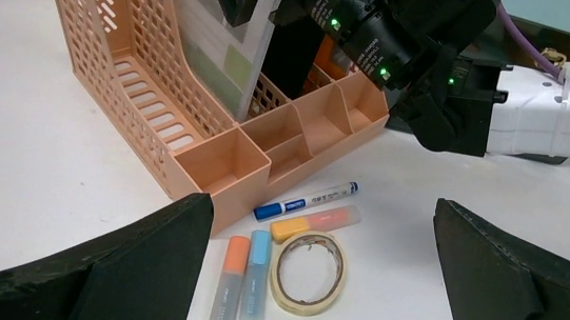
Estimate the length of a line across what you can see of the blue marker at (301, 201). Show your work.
Real size ~ 14.3 cm
Edge pixels: (255, 215), (358, 185)
Size in pixels = sqrt((358 - 255)**2 + (215 - 185)**2) = 107 px
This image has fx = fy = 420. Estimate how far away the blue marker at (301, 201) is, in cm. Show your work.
Depth = focal length * real size / size in pixels = 420 * 14.3 / 107 = 56.1 cm
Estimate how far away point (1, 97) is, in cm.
51.2
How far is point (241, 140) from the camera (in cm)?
47.4
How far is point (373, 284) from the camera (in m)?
0.488
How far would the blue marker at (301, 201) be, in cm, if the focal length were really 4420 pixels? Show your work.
Depth = focal length * real size / size in pixels = 4420 * 14.3 / 107 = 590.7 cm
